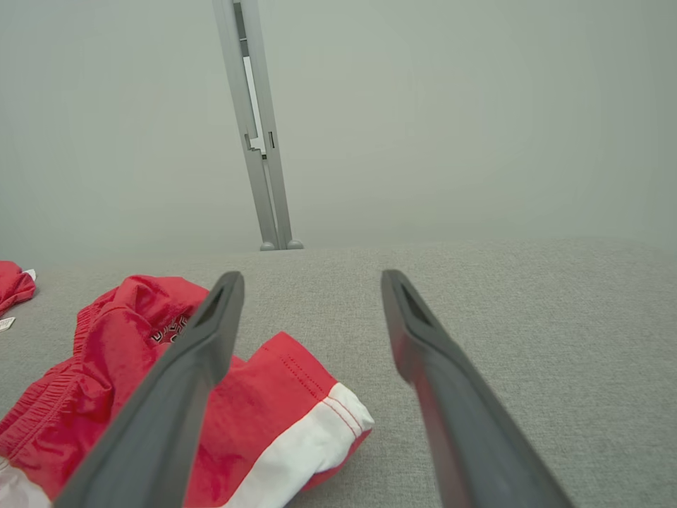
- Along the viewing direction, how far away is point column 581, row 75 (cm)?
- 67.9 centimetres.
- Please estimate how far point column 486, row 124 lies from point column 156, row 241. [cm]
- Estimated: 81.1 centimetres.
- Please verify whether the lens is less than 62 centimetres from point column 87, row 298.
- yes
- how far between point column 25, row 99 and point column 139, row 319
[cm]
- approx 82.1 centimetres
